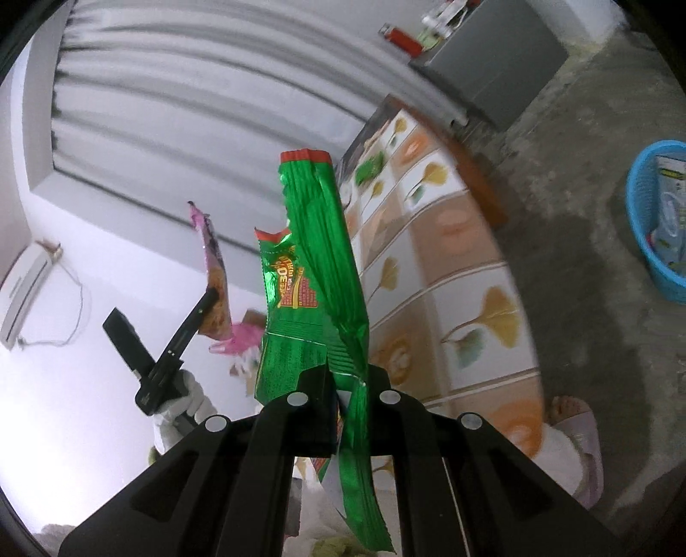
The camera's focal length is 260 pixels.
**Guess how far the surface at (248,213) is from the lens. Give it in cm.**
About 134.9 cm from the camera.

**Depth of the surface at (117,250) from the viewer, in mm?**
Its depth is about 1151 mm.

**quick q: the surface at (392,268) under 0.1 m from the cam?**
No

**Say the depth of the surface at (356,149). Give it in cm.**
The surface at (356,149) sits about 80.9 cm away.

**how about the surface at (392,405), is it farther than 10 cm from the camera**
No

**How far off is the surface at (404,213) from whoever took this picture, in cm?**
It's about 26.6 cm away.

